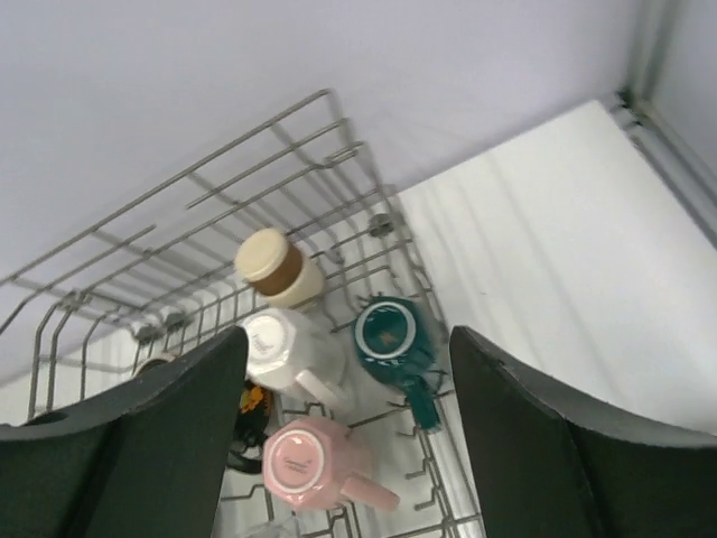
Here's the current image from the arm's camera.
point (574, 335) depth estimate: 0.44 m
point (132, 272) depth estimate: 0.53 m
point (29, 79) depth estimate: 0.34 m
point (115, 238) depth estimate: 0.51 m
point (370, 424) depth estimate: 0.47 m
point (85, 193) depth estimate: 0.45 m
